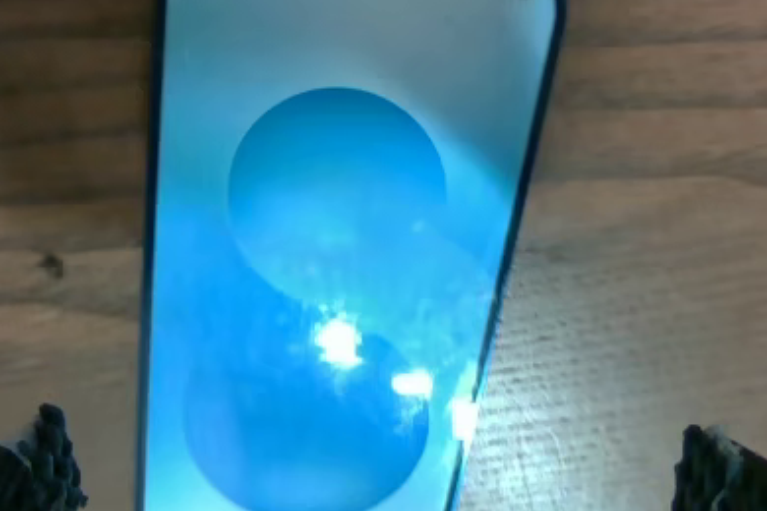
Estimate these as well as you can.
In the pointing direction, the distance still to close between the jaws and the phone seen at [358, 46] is 5 centimeters.
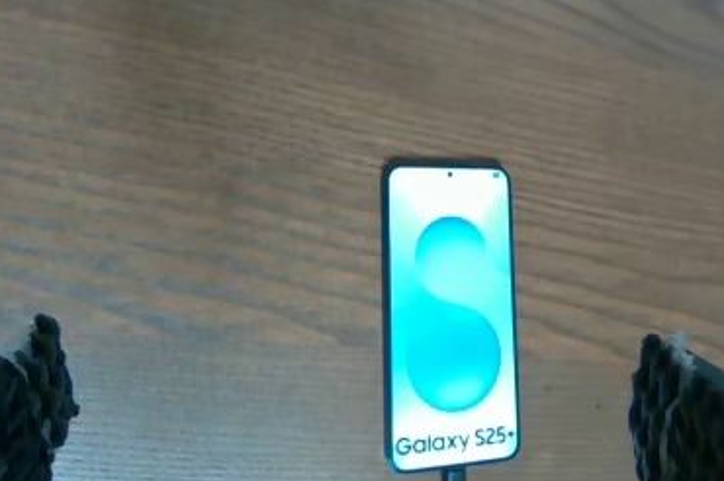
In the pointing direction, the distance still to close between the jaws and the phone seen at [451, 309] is 19 centimeters.
